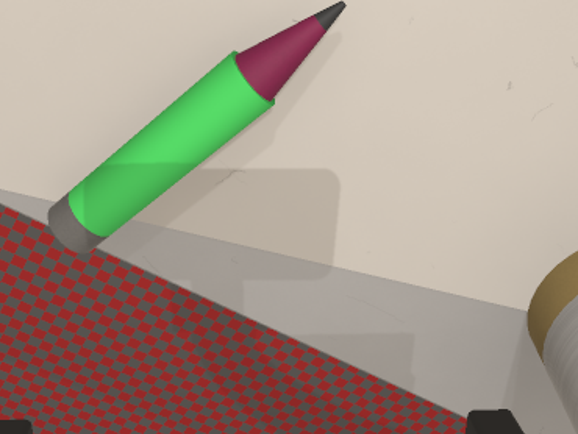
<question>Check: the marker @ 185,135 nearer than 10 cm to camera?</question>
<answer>No.</answer>
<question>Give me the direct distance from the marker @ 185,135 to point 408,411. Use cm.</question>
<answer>134.4 cm.</answer>
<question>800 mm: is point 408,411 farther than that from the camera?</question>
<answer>Yes.</answer>
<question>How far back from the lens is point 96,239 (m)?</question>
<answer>0.187 m.</answer>
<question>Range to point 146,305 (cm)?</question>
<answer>125.2 cm.</answer>
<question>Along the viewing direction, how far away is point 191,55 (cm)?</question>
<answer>17.6 cm.</answer>
